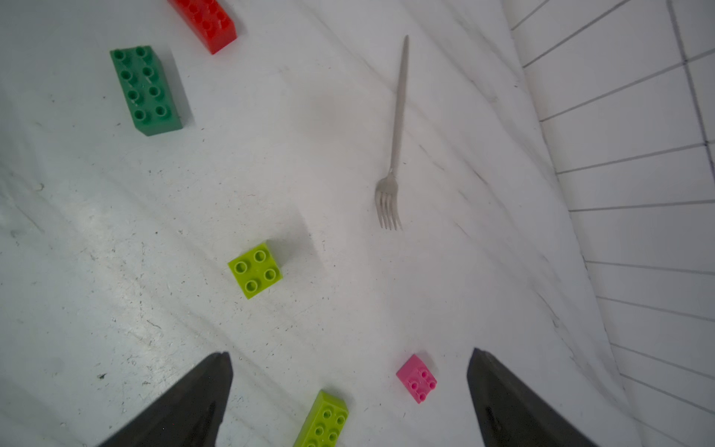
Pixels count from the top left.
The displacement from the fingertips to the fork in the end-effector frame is 5.8 cm right, 6.5 cm up and 26.2 cm forward.
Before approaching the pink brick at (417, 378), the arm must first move 7.7 cm right and 18.2 cm down.
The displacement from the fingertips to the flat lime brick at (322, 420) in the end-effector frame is 2.7 cm left, 19.0 cm down and 8.0 cm forward.
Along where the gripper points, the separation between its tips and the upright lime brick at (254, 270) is 11.4 cm.
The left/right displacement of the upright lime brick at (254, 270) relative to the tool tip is 8.2 cm left.
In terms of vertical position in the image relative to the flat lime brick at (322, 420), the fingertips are further up.
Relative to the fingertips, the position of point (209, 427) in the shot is lower.
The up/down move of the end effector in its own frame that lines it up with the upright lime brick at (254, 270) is 4.3 cm down.
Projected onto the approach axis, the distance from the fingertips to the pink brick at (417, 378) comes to 11.7 cm.
